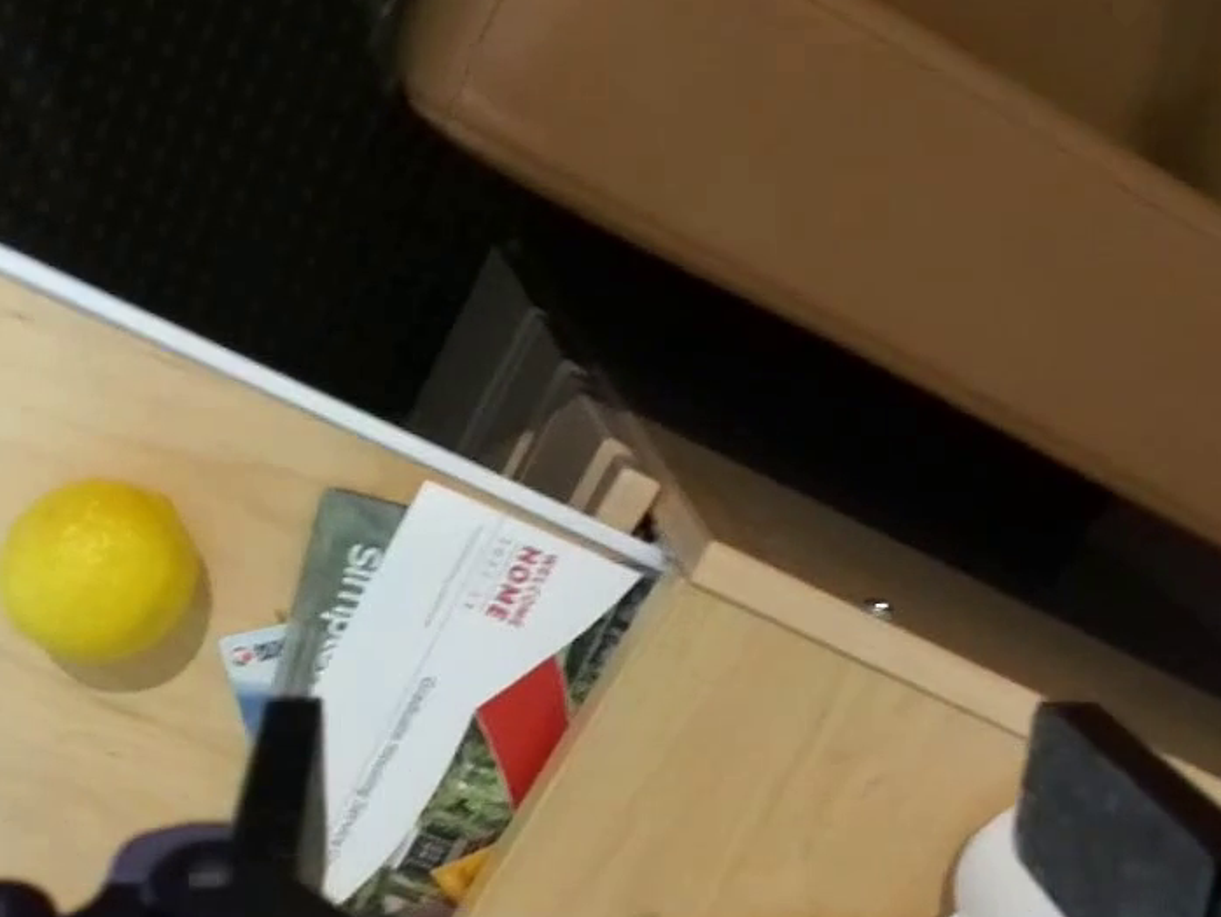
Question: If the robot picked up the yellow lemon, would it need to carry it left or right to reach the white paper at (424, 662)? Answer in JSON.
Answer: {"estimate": "right"}

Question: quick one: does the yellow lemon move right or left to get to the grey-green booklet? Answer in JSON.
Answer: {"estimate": "right"}

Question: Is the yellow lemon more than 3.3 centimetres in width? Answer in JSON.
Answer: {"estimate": true}

